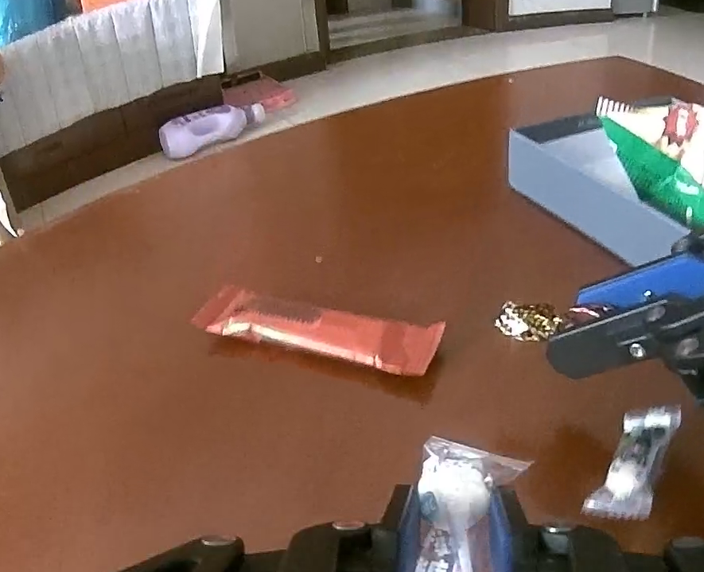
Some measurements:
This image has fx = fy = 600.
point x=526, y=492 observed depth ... 203 mm.
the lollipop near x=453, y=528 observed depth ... 137 mm.
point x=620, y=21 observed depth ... 3113 mm.
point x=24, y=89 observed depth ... 1478 mm.
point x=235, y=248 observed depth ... 366 mm.
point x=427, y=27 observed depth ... 2887 mm.
